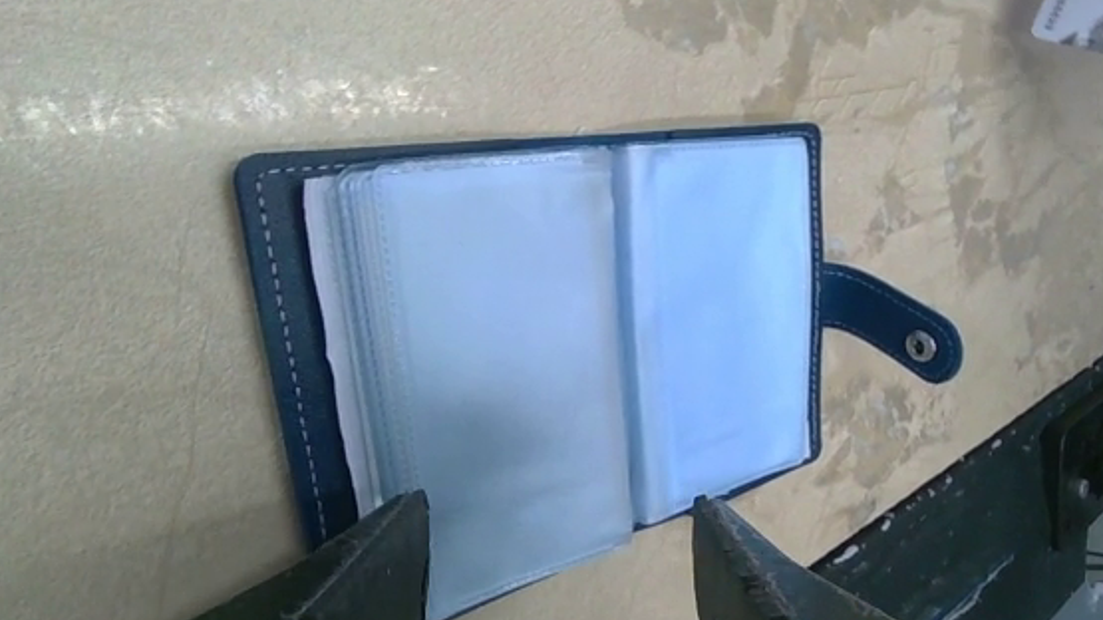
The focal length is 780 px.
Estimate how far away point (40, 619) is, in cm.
12.9
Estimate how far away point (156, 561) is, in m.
0.139
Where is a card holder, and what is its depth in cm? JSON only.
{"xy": [559, 334], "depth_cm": 17.3}
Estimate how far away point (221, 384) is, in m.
0.141
